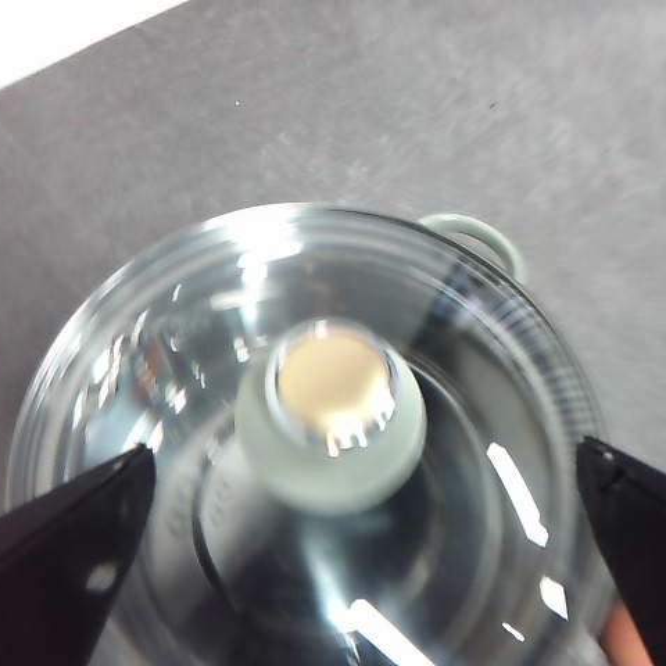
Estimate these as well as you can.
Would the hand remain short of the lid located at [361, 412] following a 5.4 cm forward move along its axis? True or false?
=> True
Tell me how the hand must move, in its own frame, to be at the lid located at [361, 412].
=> Left 0.2 cm, down 2.9 cm, forward 7.7 cm
